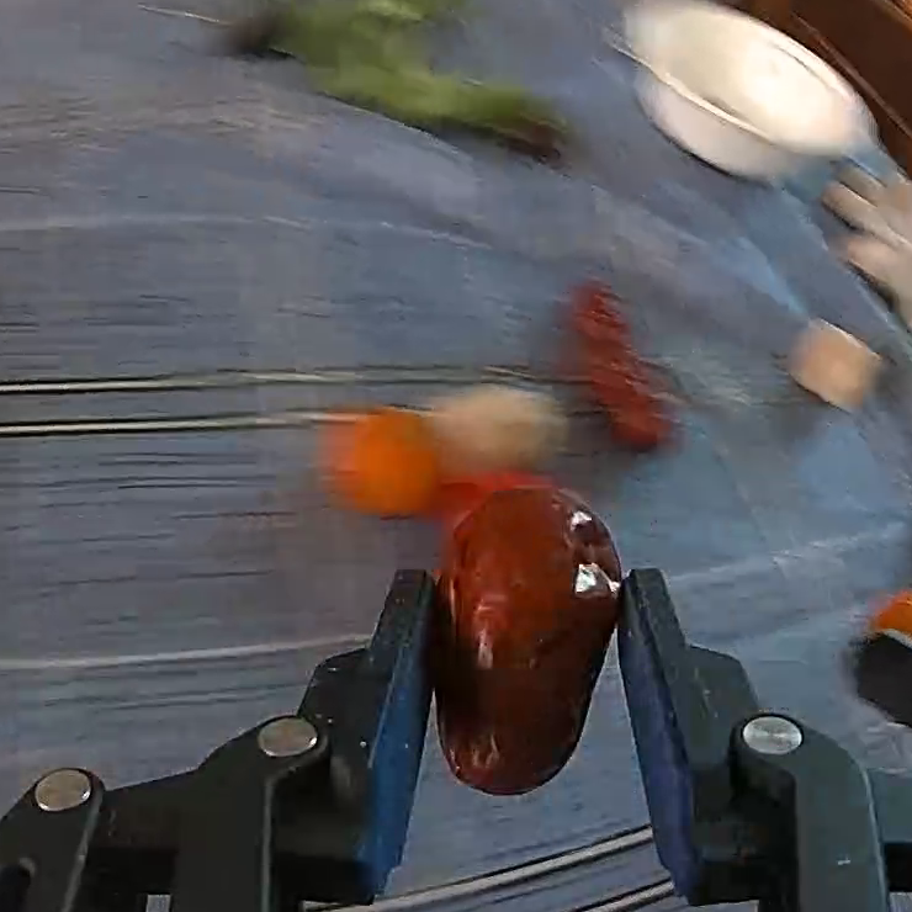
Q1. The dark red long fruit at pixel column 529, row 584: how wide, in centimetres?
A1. 2.6 centimetres

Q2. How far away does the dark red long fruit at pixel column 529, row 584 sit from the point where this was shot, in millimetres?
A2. 107 millimetres

